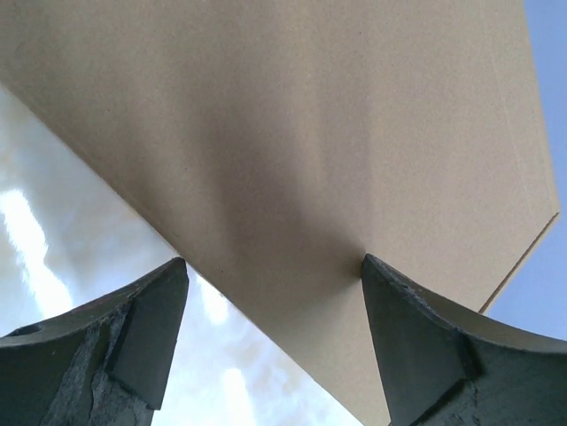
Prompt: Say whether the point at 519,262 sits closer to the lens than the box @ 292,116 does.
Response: No.

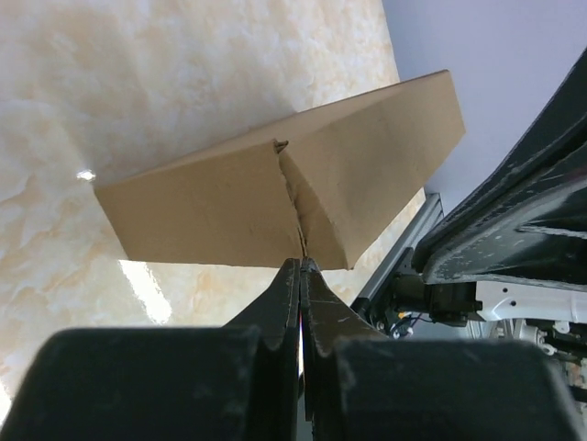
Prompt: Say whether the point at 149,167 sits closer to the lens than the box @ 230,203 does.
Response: No.

